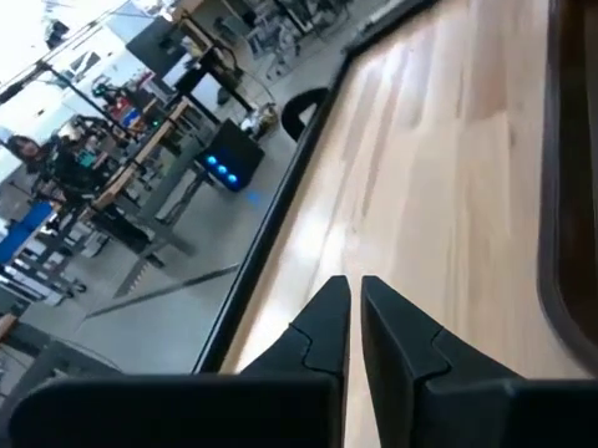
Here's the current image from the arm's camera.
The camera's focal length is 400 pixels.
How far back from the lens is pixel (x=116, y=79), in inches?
175.5 in
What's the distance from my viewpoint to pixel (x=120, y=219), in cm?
371.1 cm
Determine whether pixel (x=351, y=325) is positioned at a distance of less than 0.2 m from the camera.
nope
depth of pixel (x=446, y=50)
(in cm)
48.5 cm
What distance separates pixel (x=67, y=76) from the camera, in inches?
169.2 in
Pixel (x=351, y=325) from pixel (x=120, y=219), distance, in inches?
149.2 in
